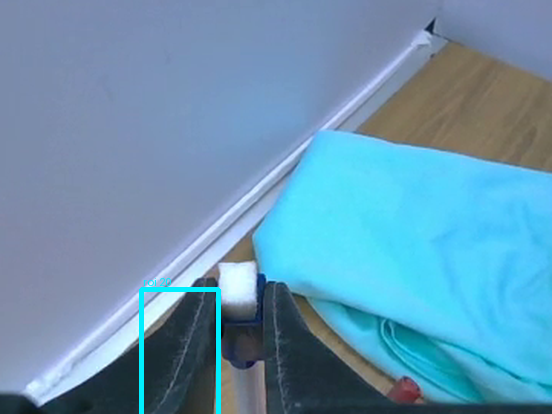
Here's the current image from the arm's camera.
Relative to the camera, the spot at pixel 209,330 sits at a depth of 11.0 cm.
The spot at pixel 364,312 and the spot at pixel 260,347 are 29.0 cm apart.
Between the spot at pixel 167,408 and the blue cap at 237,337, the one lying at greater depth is the blue cap at 237,337.
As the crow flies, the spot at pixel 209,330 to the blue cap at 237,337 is 3.0 cm.
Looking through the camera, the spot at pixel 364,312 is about 42.2 cm away.
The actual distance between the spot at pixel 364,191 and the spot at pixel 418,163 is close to 5.8 cm.
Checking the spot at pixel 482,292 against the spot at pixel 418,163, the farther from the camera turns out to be the spot at pixel 418,163.
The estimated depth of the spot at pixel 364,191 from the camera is 49.1 cm.
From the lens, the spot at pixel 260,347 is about 14.2 cm away.
